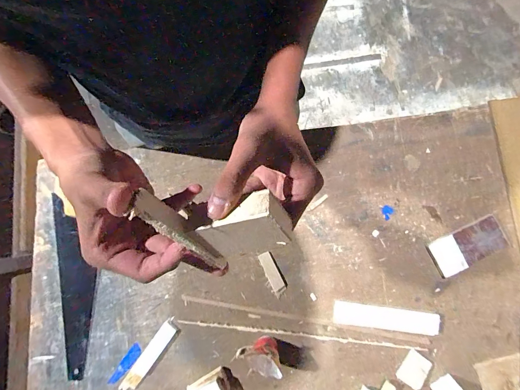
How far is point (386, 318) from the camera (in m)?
0.576
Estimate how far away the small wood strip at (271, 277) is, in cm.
59.5
